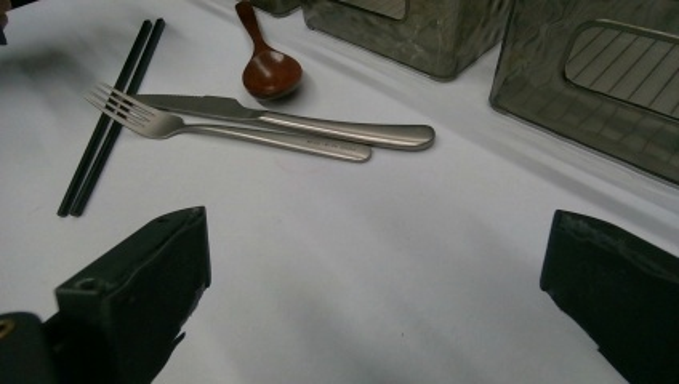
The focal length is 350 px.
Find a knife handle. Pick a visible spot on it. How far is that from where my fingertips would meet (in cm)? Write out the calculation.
Where the fingertips would meet: at (366, 212), depth ≈ 11.2 cm
Knife handle: at (397, 136), depth ≈ 19.8 cm
Ahead = object depth - fingertip depth = 19.8 - 11.2 = 8.6 cm
Right of the fingertips ≈ 2.4 cm
Down from the fingertips ≈ -3.8 cm
Distance = √(ahead² + right² + down²) = √(8.6² + 2.4² + (-3.8)²) = 9.7 cm
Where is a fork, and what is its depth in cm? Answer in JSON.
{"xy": [156, 124], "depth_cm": 23.6}
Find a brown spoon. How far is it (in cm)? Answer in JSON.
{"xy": [273, 72], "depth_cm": 23.0}
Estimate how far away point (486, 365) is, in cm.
12.6
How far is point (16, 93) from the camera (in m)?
0.299
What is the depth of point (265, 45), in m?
0.276
